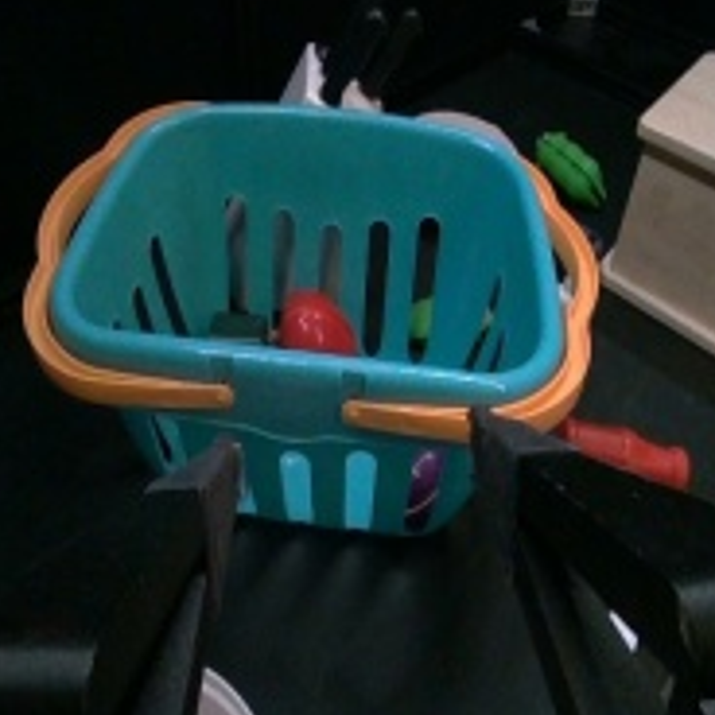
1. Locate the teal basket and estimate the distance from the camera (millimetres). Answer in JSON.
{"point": [312, 262], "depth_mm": 412}
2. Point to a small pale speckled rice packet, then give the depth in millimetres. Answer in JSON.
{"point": null, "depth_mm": null}
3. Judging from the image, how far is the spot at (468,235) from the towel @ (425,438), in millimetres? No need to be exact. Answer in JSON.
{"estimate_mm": null}
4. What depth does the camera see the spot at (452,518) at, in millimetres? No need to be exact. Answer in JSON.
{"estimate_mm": 364}
